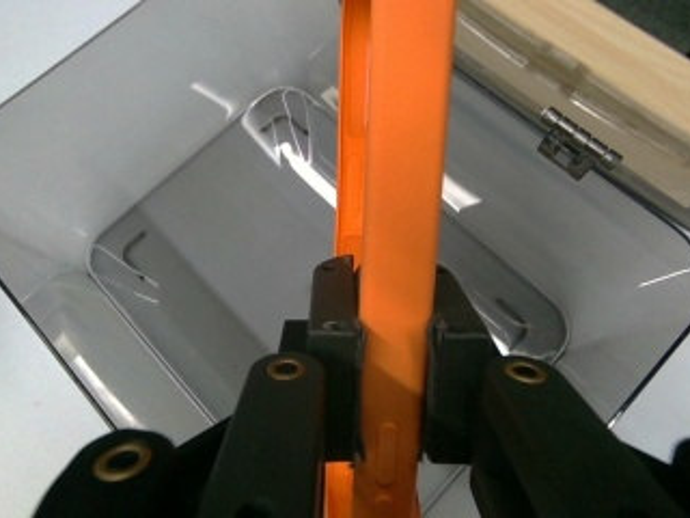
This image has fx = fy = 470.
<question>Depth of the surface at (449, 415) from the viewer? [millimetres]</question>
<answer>76 millimetres</answer>
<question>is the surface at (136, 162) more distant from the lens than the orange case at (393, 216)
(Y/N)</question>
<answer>Y</answer>
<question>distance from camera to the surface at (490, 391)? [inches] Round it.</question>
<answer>3 inches</answer>
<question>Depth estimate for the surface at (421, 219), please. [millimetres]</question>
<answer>74 millimetres</answer>
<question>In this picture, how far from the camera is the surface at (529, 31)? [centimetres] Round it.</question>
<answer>32 centimetres</answer>
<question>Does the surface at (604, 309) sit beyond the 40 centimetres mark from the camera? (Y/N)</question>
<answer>N</answer>
